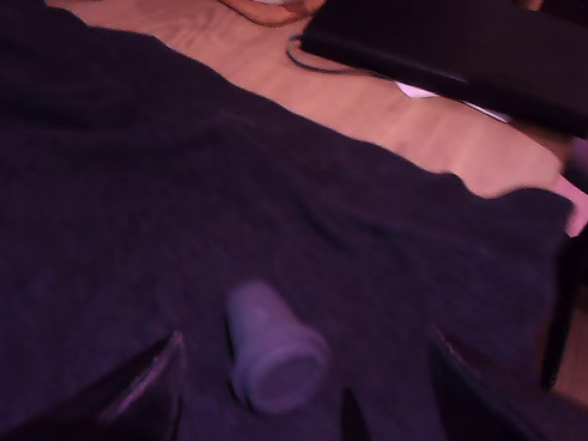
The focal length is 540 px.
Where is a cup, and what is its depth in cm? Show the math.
Location: (282, 355)
Opposite edges: (227, 316), (310, 397)
Apparent span = √((310 - 227)² + (397 - 316)²) = 116 px
True span ≈ 4.2 cm
Distance = focal length · true span / apparent span = 540 · 4.2 / 116 = 19.6 cm
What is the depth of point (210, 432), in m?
0.187
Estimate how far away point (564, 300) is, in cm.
116.0
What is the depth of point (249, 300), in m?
0.203
